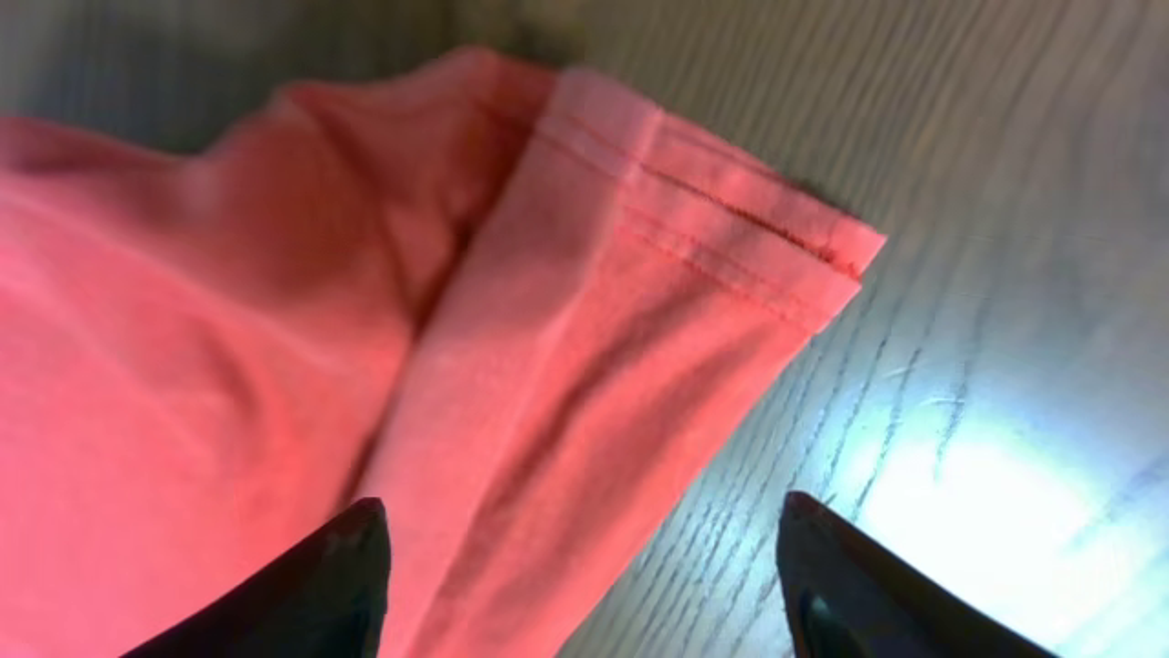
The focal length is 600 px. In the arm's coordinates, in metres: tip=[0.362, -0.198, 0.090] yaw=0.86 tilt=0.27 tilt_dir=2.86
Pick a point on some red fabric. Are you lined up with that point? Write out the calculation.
Red fabric: at (472, 276)
Spot straight below the gripper: (616, 379)
Error right in the image ≈ -0.046 m
Error up in the image ≈ 0.033 m
Image right, in the arm's axes = (cos(yaw), sin(yaw)) = (cos(0.86), sin(0.86)) = (0.652, 0.758)
Image up, in the arm's axes = (-sin(yaw), cos(yaw)) = (-0.758, 0.652)
Move = error right * image right + error up * image up = -0.046 * (0.652, 0.758) + 0.033 * (-0.758, 0.652) = (-0.055, -0.013) m
New position = tip + move = (0.362, -0.198) + (-0.055, -0.013) = (0.307, -0.211) m
Distance to move = sqrt((-0.055)^2 + (-0.013)^2) = 0.057 m
Lined up (within 0.02 m)? 0.057 >= 0.02, so no
